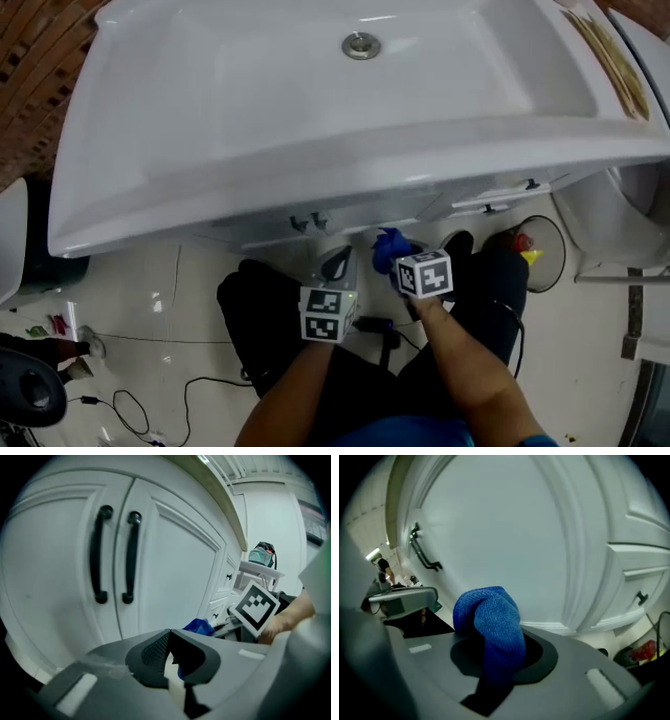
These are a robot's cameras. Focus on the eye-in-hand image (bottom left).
Looking at this photo, is pixel (212, 591) farther from the camera than the door handles at (99, 553)?

yes

Pixel (182, 589) or pixel (149, 585): which one is nearer the camera?

pixel (149, 585)

Of pixel (169, 590) and pixel (203, 575), is the latter farther from the camera?

yes

Tell me the distance between pixel (180, 586) and the door handles at (99, 553). (in millimetres)

approximately 147 millimeters

Check: pixel (163, 615) nearer than 380 millimeters to camera?

yes

Estimate the distance from the camera to pixel (180, 586). (in millimetres)

approximately 164 millimeters

